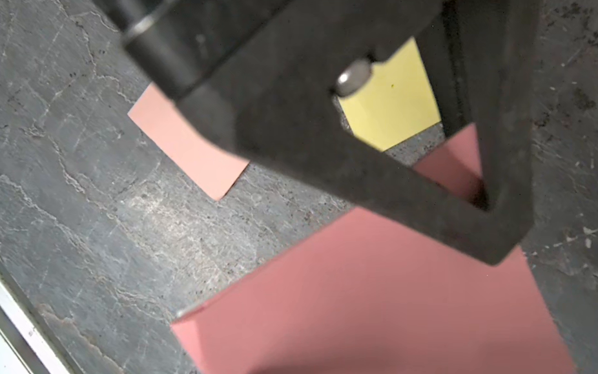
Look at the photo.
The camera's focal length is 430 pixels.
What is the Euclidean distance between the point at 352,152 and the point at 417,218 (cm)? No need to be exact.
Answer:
Roughly 2 centimeters in a straight line.
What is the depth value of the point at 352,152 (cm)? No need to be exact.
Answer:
Around 7 centimeters.
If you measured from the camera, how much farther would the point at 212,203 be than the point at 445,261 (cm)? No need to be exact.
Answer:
Something like 16 centimeters.
